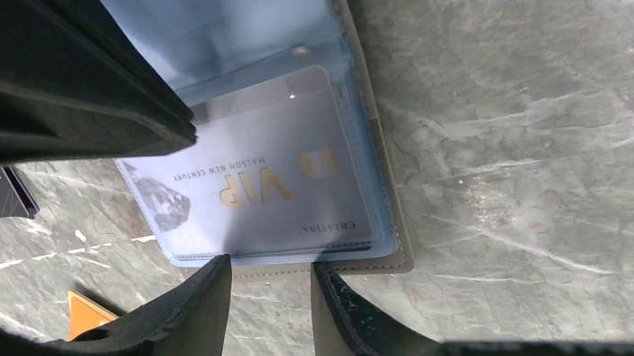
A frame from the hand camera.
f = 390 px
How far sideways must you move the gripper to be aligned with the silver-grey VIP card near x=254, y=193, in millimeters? 4 mm to the left
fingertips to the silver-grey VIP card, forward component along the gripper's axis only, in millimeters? ~7 mm
